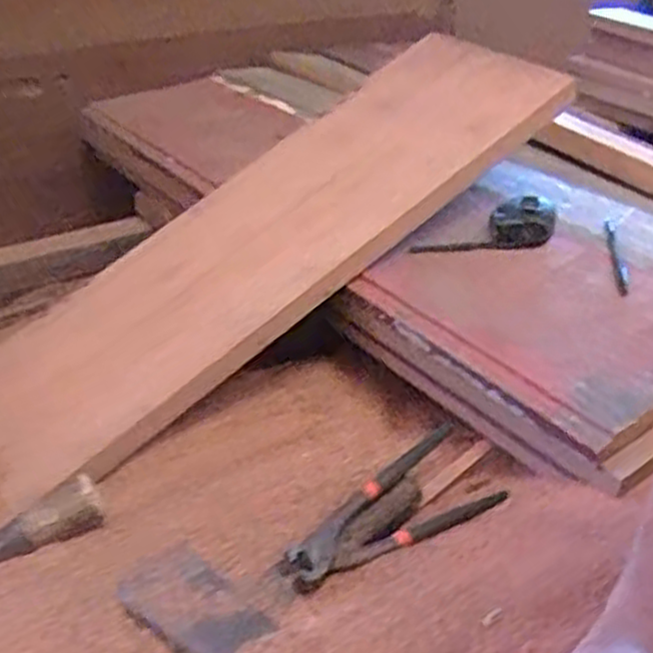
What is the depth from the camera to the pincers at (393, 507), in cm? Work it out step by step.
Opposite edges: (281, 561), (452, 428)
Real size across the view ~ 16.8 cm
Size in the image = sqrt((452 - 281)**2 + (561 - 428)**2) = 217 px
Focal length ~ 800 px
Depth = focal length * real size / size in the image = 800 * 16.8 / 217 = 61.9 cm
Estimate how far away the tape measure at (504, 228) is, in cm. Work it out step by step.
Opposite edges: (411, 247), (548, 241)
Real size across the view ~ 14.0 cm
Size in the image = sqrt((548 - 411)**2 + (247 - 241)**2) = 137 px
Depth = focal length * real size / size in the image = 800 * 14.0 / 137 = 81.8 cm
